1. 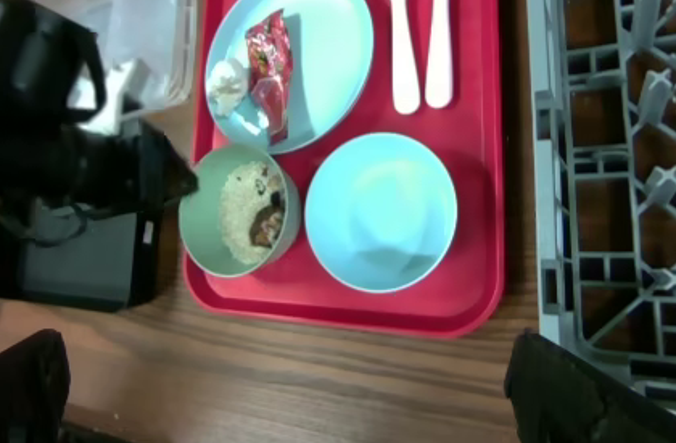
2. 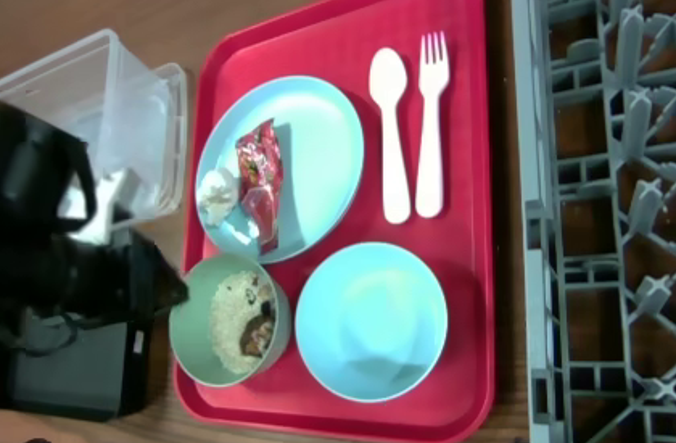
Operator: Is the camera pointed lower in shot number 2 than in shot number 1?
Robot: no
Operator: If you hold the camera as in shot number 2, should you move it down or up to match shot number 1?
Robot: down
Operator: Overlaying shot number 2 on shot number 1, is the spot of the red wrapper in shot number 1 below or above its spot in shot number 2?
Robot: above
